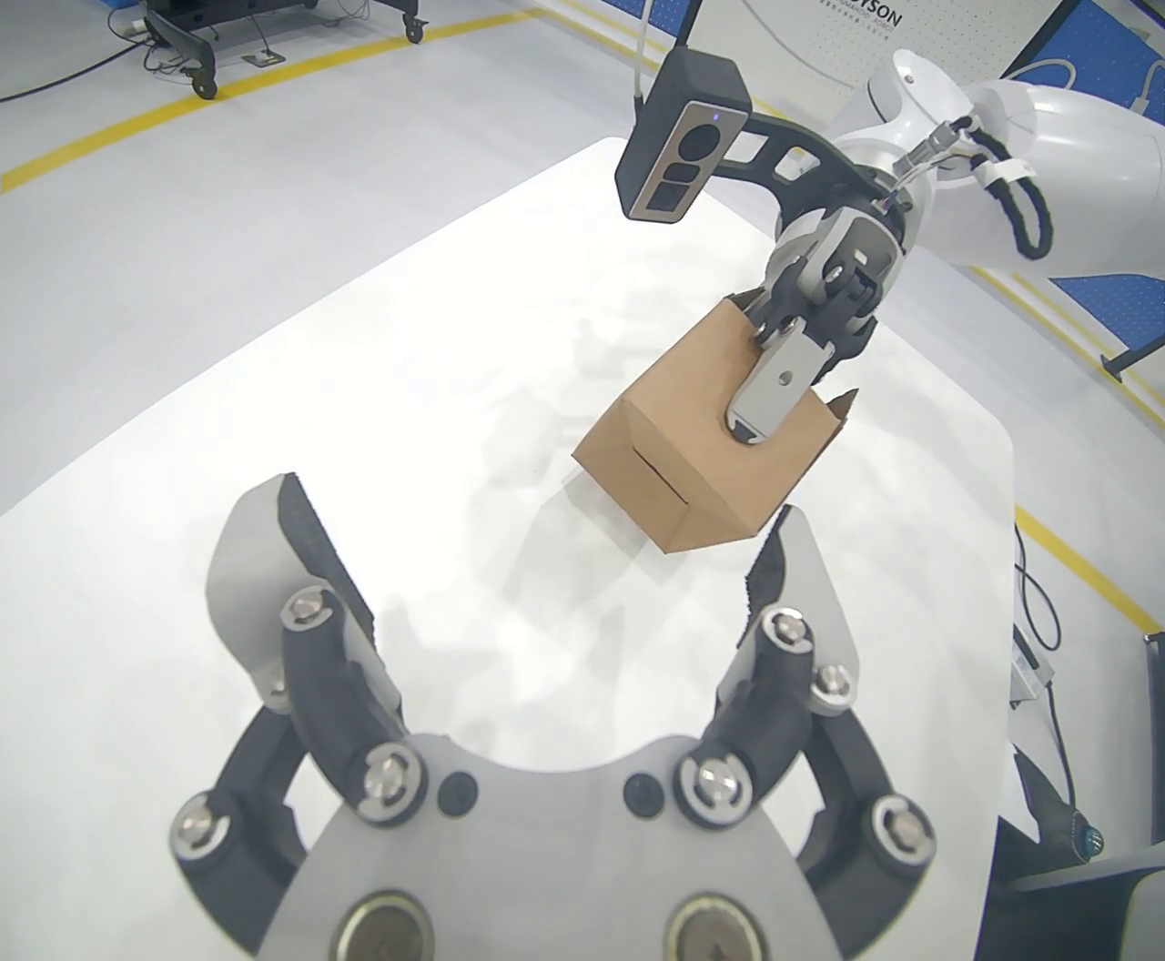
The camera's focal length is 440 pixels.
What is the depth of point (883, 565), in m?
0.34
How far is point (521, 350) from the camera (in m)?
0.32
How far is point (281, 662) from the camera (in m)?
0.07
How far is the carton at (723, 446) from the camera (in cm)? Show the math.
Physical span ≈ 8.5 cm
Endpoints: (638, 378), (785, 497)
Span in the image = √((785 − 638)² + (497 − 378)²) = 189 px
Depth = focal length × physical span / span in the image = 440 × 8.5 / 189 = 19.8 cm
